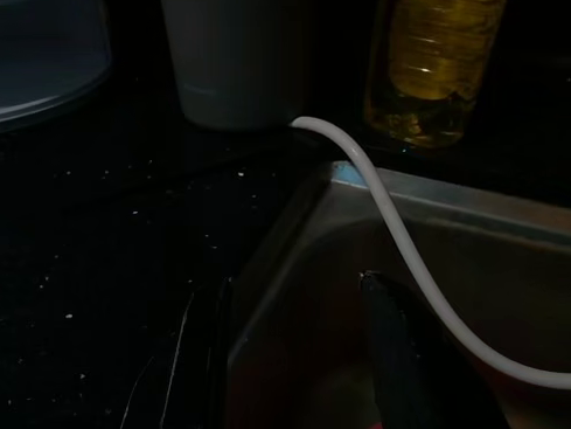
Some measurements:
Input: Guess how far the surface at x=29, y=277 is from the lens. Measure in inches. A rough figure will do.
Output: 9 in.
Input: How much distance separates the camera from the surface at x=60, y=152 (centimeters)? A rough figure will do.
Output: I'd estimate 33 cm.
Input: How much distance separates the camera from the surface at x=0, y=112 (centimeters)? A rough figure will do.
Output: Looks like 35 cm.
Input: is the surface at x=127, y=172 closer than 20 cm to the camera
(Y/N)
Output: N
